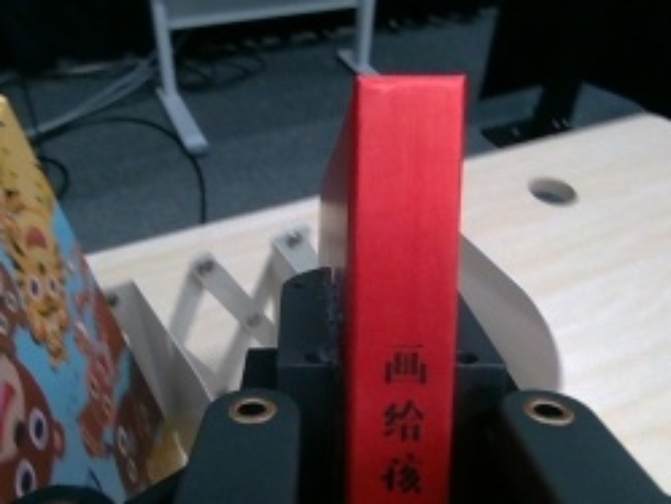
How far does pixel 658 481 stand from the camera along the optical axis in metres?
0.384

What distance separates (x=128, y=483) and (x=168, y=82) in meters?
1.982

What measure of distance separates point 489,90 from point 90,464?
180.4 centimetres

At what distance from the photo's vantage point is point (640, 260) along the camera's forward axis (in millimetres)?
550

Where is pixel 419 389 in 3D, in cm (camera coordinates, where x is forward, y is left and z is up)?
(6.9, -1.0, -1.6)

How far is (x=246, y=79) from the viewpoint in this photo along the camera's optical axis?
2268mm

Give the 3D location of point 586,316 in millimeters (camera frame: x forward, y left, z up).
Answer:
(493, -208, -54)

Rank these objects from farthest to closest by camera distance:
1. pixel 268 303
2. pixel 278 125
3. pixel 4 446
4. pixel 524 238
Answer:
pixel 278 125, pixel 524 238, pixel 268 303, pixel 4 446

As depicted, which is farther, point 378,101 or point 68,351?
point 68,351

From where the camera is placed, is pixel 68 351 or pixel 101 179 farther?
pixel 101 179

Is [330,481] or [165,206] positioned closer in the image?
[330,481]

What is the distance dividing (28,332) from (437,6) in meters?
2.834

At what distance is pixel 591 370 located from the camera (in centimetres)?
44.9

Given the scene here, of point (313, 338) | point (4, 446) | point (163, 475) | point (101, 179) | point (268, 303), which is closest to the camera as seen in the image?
point (313, 338)

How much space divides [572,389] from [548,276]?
0.401 ft

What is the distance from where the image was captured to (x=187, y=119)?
1930 millimetres

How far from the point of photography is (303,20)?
2570mm

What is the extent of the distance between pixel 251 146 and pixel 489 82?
2.500 feet

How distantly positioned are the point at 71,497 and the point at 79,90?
93.70 inches

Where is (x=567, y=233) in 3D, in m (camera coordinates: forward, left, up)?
(0.574, -0.223, 0.018)

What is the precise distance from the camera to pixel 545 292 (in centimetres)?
51.0

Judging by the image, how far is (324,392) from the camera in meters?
0.079

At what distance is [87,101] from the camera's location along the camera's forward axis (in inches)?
82.74
